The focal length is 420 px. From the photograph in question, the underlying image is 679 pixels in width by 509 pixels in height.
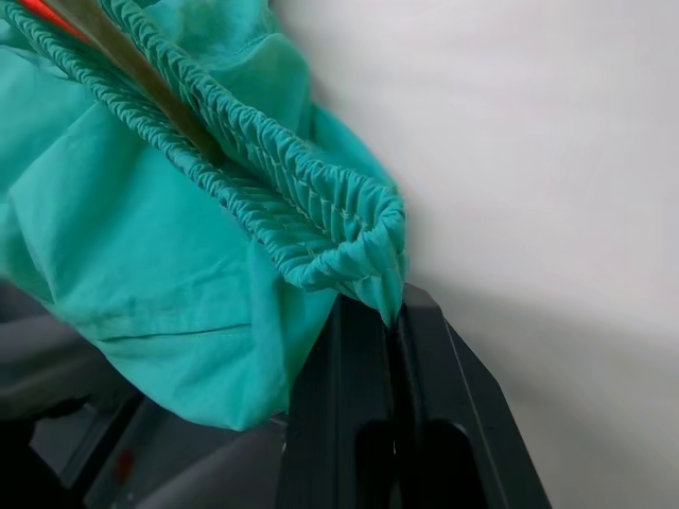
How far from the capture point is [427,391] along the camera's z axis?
6.2 cm

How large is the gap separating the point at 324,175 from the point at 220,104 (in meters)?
0.029

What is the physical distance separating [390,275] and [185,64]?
2.56 inches

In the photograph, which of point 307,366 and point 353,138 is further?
point 353,138

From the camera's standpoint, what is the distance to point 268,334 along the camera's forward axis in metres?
0.092

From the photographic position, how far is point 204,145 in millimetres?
93

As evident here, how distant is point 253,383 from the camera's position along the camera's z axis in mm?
92

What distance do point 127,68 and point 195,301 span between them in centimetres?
5.7

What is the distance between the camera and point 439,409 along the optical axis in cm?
6.0

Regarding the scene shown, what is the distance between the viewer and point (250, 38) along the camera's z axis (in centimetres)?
11.8

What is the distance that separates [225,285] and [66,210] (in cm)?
5.6

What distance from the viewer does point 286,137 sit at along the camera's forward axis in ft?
0.258

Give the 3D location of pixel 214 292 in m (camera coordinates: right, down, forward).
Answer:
(-0.030, 0.009, 0.104)

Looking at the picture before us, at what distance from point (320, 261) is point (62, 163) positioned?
9.3 centimetres

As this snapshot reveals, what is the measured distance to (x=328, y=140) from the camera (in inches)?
4.86

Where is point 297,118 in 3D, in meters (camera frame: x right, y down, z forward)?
(-0.010, -0.037, 0.114)

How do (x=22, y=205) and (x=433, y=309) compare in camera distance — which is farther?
(x=22, y=205)

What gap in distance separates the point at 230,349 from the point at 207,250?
2.7cm

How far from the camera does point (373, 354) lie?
6.6 centimetres

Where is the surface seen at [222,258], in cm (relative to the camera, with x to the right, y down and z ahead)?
(-2.8, 0.1, 10.6)

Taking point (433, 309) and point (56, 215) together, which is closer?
point (433, 309)
